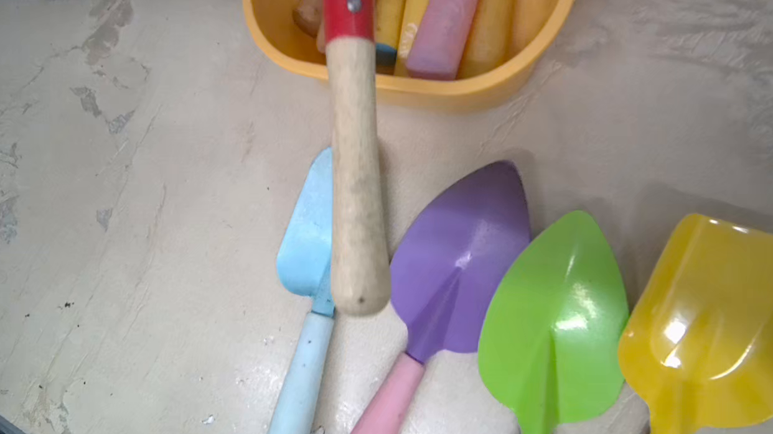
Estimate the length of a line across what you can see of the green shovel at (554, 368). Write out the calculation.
Real size ~ 7.2 cm
Opposite edges: (479, 362), (621, 374)
Apparent size = sqrt((621 - 479)**2 + (374 - 362)**2) = 143 px
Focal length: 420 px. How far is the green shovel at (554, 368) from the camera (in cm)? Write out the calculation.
Depth = focal length * real size / apparent size = 420 * 7.2 / 143 = 21.1 cm
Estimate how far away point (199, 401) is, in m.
0.30
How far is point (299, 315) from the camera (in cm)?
27.7
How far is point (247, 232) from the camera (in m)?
0.29
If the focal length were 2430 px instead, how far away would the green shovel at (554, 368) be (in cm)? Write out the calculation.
Depth = focal length * real size / apparent size = 2430 * 7.2 / 143 = 122.3 cm
